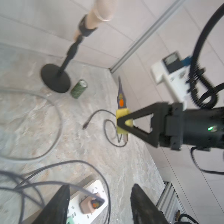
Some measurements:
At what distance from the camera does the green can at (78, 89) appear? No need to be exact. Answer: approx. 45 centimeters
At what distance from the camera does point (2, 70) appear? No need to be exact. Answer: approx. 33 centimeters
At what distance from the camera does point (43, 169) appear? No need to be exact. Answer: approx. 29 centimeters
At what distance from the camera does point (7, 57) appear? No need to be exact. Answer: approx. 36 centimeters
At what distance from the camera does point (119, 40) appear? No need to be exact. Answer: approx. 64 centimeters
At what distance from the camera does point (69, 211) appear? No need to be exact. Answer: approx. 27 centimeters
